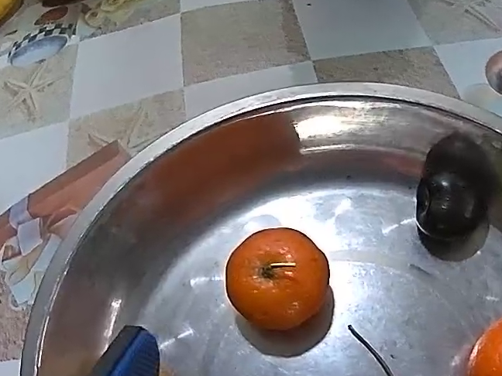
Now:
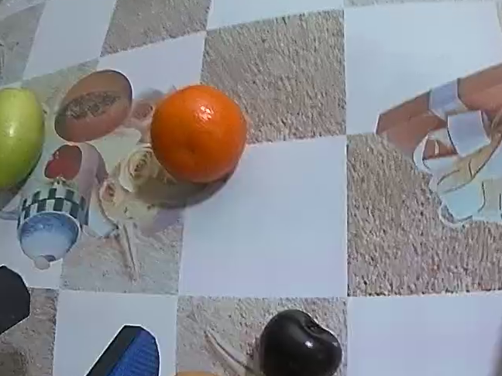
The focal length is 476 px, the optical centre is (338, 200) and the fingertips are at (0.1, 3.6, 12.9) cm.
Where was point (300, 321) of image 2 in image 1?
out of view
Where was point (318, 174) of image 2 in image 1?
out of view
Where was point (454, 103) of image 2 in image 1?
[23, 214]
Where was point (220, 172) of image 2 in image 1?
out of view
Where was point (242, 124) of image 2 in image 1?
out of view
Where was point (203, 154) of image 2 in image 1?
out of view
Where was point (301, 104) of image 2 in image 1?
out of view
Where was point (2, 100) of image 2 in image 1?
out of view
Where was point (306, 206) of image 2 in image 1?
out of view
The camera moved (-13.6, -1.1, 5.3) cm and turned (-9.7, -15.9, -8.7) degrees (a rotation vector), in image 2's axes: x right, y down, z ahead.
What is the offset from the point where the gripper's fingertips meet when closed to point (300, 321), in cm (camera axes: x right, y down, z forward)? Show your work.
In image 1: out of view, so can't triangulate
Depth: about 14.6 cm
Right of the camera = (x - centre x) * depth / focal length = (300 - 338) * 14.6 / 476 = -1.2 cm
Down from the camera = (y - centre y) * depth / focal length = (321 - 200) * 14.6 / 476 = 3.7 cm
From the fingertips = (right, down, depth) - fingertips = (-1.2, 3.7, 14.6) - (0.1, 3.6, 12.9) = (-1.3, 0.1, 1.7) cm
If I closed now, would that point be between the fingertips? no
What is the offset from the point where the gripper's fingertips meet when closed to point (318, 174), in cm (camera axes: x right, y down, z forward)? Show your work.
In image 1: out of view, so can't triangulate
Depth: about 17.9 cm
Right of the camera = (x - centre x) * depth / focal length = (318 - 338) * 17.9 / 476 = -0.8 cm
Down from the camera = (y - centre y) * depth / focal length = (174 - 200) * 17.9 / 476 = -1.0 cm
From the fingertips = (right, down, depth) - fingertips = (-0.8, -1.0, 17.9) - (0.1, 3.6, 12.9) = (-0.9, -4.6, 5.0) cm
If I closed now, would that point be between the fingertips? no
